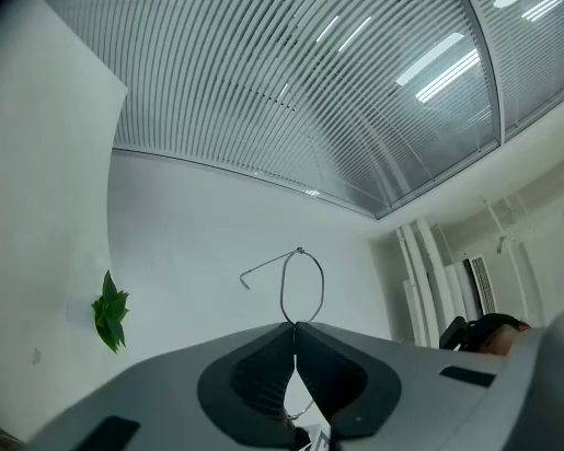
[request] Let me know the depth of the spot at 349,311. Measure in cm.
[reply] 95.6
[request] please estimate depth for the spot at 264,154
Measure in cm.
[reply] 64.5
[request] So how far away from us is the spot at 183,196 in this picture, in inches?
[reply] 29.0
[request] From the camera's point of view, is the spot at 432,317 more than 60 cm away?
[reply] Yes.
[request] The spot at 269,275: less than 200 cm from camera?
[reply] Yes.
